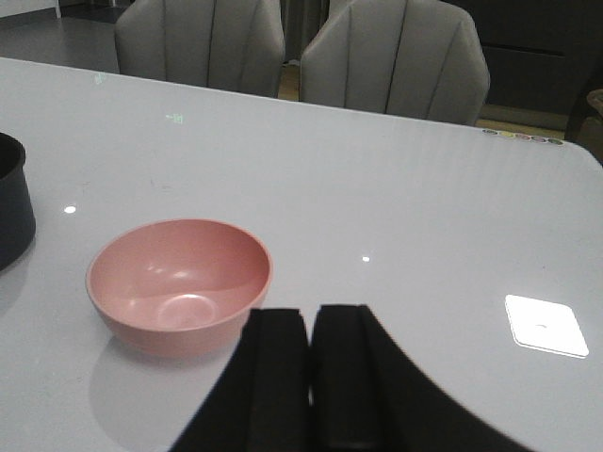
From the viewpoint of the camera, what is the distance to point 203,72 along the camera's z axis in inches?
52.00

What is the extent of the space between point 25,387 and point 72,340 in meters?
0.046

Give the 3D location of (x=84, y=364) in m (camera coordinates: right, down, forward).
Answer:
(-0.156, 0.109, 0.342)

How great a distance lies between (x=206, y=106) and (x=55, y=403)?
60.1cm

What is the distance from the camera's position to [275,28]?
1187 millimetres

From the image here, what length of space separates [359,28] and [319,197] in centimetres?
76.0

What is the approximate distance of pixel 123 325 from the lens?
30.1cm

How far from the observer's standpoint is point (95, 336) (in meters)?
0.365

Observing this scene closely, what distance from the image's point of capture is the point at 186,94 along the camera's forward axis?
2.846 ft

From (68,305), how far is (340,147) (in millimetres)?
458

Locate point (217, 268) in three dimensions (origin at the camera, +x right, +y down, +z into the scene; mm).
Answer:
(-72, 47, 408)

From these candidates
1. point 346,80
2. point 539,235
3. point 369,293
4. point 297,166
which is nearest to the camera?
point 369,293

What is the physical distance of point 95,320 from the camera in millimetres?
378

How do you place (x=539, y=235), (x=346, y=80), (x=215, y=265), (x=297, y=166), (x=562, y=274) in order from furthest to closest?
(x=346, y=80), (x=297, y=166), (x=539, y=235), (x=562, y=274), (x=215, y=265)

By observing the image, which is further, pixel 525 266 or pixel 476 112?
pixel 476 112

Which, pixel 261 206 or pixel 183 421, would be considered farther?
pixel 261 206

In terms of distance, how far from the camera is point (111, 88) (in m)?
0.864

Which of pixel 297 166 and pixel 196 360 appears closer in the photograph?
pixel 196 360

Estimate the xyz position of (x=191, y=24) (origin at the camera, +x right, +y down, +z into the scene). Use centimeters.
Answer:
(-29.1, -52.2, 127.4)

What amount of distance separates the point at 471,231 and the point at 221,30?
98.5 centimetres

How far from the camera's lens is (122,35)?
3.984 ft

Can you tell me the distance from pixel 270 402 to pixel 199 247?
33.4cm

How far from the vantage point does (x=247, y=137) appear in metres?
0.724
